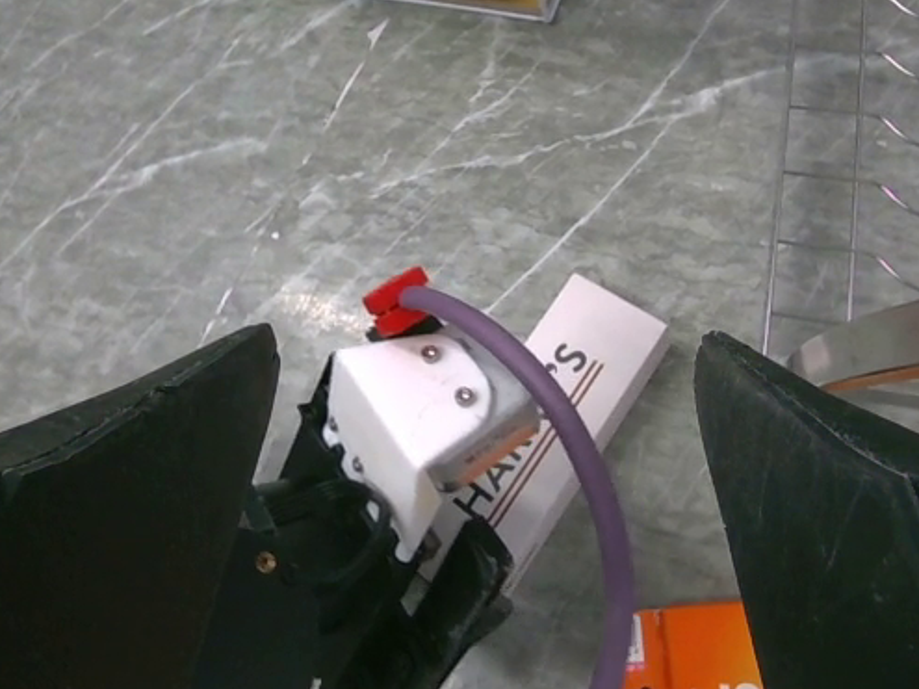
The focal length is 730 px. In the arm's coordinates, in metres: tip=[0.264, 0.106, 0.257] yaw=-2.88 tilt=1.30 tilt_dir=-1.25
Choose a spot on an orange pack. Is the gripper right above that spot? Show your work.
Orange pack: pixel (691, 658)
Spot straight below the gripper: (606, 486)
Gap right in the picture ≈ 0.035 m
Gap up in the picture ≈ -0.076 m
Picture right, in the arm's axes = (cos(yaw), sin(yaw)) = (cos(-2.88), sin(-2.88)) = (-0.966, -0.259)
Picture up, in the arm's axes = (-sin(yaw), cos(yaw)) = (0.259, -0.966)
Move = gap right × picture right + gap up × picture up = 0.035 × (-0.966, -0.259) + (-0.076) × (0.259, -0.966) = (-0.053, 0.064) m
Goal = tip + move = (0.264, 0.106) + (-0.053, 0.064) = (0.211, 0.170) m
Length of the move = √((-0.053)² + 0.064²) = 0.083 m
Lined up (within 0.02 m)? 0.083 ≥ 0.02, so no
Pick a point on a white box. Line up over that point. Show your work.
White box: pixel (600, 344)
Spot straight below the gripper: (606, 486)
Gap right in the picture ≈ 0.003 m
Gap up in the picture ≈ 0.066 m
Picture right, in the arm's axes = (cos(yaw), sin(yaw)) = (cos(-2.88), sin(-2.88)) = (-0.966, -0.259)
Picture up, in the arm's axes = (-sin(yaw), cos(yaw)) = (0.259, -0.966)
Move = gap right × picture right + gap up × picture up = 0.003 × (-0.966, -0.259) + 0.066 × (0.259, -0.966) = (0.014, -0.065) m
Goal = tip + move = (0.264, 0.106) + (0.014, -0.065) = (0.278, 0.041) m
Length of the move = √(0.014² + (-0.065)²) = 0.066 m
Lined up already (within 0.02 m)? 0.066 ≥ 0.02, so no
